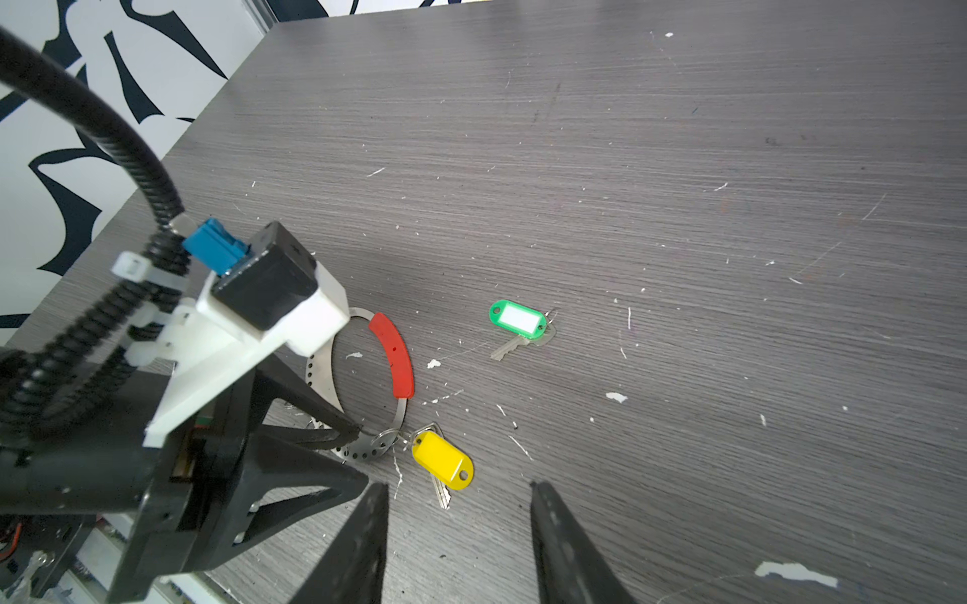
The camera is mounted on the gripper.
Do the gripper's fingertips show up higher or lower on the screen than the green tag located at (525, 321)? Lower
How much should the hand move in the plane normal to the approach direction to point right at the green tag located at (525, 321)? Right: 2.1 inches and down: 1.7 inches
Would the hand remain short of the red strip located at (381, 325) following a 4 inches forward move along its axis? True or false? True
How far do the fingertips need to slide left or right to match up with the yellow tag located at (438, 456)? Left: 0.6 inches
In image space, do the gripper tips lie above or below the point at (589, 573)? Above
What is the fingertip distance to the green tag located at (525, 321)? 7.2 inches
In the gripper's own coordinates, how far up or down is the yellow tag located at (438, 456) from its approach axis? Down: 4.3 inches
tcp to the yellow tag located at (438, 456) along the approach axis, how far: 4.2 inches
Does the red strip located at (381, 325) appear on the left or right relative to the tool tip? Left
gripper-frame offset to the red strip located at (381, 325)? Left: 2.7 inches, down: 2.5 inches and forward: 7.9 inches
